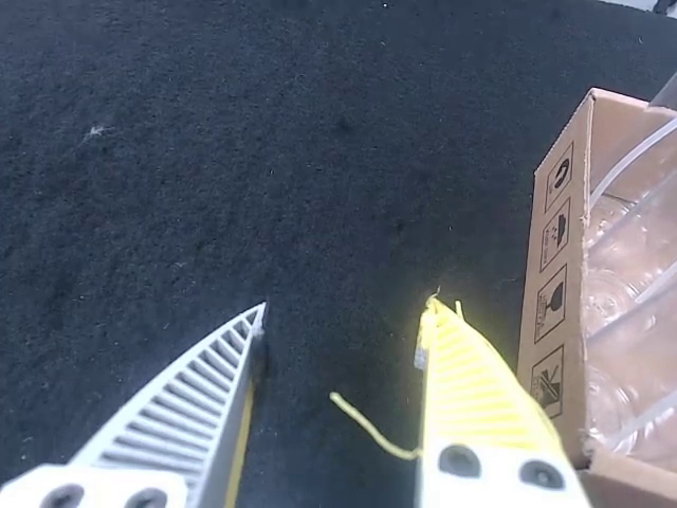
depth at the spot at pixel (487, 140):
255 millimetres
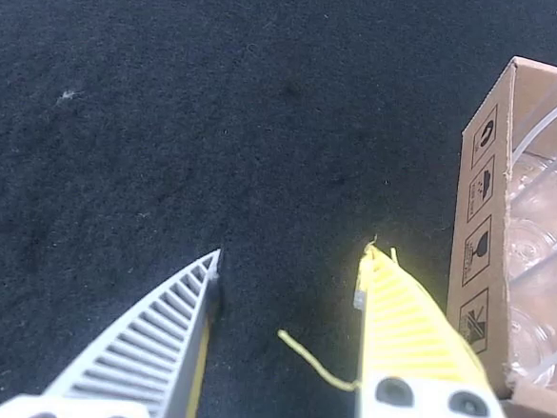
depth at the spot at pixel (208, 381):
165 millimetres
